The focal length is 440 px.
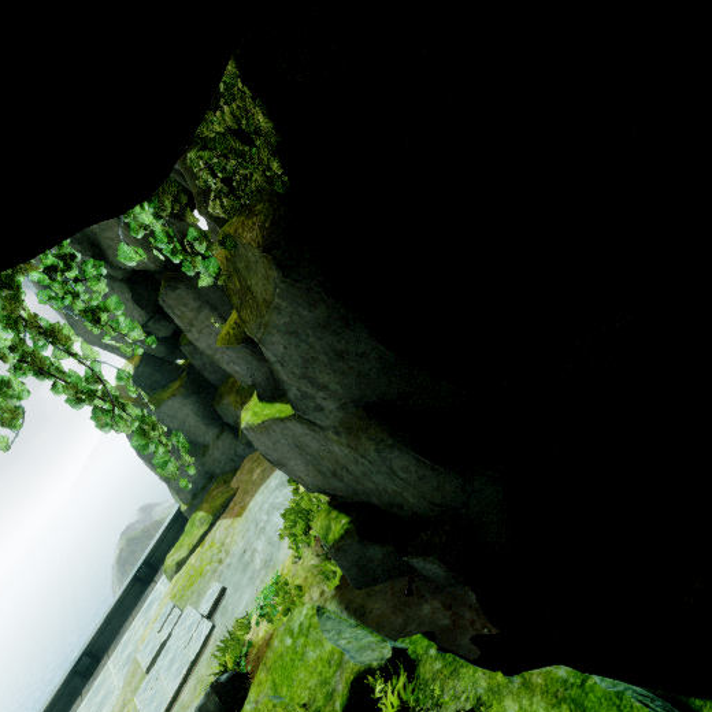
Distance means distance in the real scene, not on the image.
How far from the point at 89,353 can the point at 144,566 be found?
19.2 metres

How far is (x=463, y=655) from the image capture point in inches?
197

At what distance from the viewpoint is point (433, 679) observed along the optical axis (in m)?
4.76

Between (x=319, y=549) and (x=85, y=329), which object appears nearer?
(x=319, y=549)

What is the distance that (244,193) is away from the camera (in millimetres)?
5538

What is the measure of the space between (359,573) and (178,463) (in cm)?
335

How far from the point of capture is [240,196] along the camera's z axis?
227 inches

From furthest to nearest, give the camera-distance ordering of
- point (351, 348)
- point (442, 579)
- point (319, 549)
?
point (319, 549) > point (442, 579) > point (351, 348)

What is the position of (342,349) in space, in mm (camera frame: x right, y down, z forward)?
(-149, -63, 4731)

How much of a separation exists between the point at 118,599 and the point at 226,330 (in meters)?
18.3

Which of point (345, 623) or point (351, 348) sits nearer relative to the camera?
point (351, 348)

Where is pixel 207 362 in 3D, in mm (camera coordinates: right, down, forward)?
(-6381, 274, 18533)

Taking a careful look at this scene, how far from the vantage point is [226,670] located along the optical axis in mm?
6372

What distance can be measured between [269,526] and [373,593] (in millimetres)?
6563

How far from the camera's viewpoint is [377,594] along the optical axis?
6.03 meters

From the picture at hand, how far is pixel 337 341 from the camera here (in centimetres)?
468

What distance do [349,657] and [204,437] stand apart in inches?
585

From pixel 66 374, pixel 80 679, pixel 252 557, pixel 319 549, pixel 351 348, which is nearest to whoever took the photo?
pixel 66 374

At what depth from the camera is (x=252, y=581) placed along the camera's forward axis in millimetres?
10663

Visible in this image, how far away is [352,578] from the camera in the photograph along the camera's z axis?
6.04 meters

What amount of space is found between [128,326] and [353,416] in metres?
2.62

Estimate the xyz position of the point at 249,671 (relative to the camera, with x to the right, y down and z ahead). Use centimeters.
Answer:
(-167, 493, 666)
